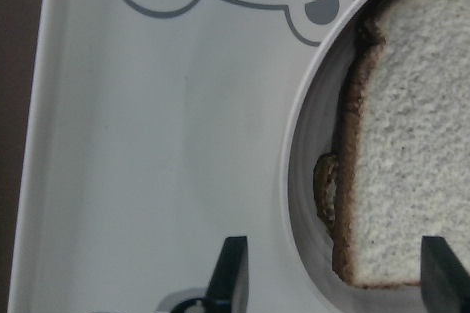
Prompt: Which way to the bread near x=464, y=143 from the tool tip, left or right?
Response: right

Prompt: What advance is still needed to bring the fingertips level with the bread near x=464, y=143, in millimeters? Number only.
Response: 64

